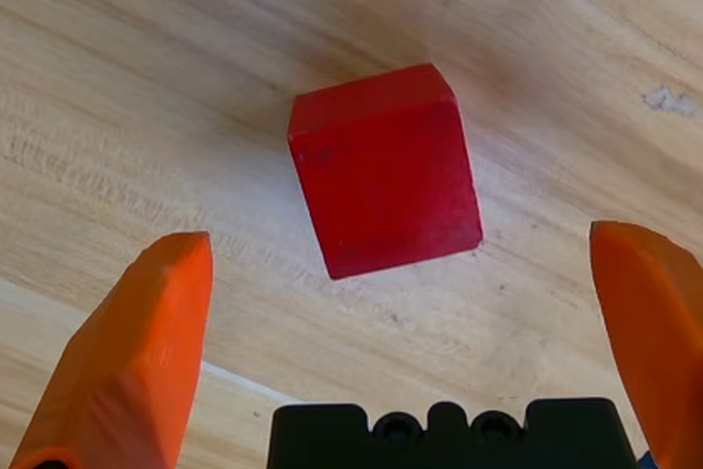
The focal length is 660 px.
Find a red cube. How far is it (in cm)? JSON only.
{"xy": [375, 143], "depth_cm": 15.3}
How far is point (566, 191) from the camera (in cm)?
20.3
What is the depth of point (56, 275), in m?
0.207
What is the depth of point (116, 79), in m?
0.185
